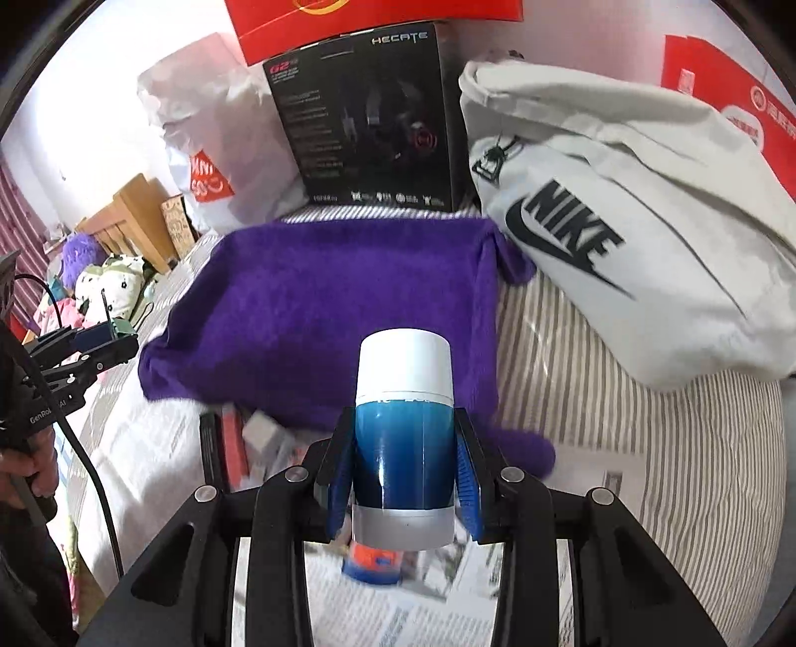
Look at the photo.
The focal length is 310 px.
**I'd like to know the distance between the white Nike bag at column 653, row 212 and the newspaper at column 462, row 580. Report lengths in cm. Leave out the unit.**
26.4

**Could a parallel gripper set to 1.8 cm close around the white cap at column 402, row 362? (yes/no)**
no

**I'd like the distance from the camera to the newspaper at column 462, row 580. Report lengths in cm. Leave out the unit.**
14.6

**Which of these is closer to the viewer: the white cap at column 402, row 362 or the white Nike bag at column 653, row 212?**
white cap

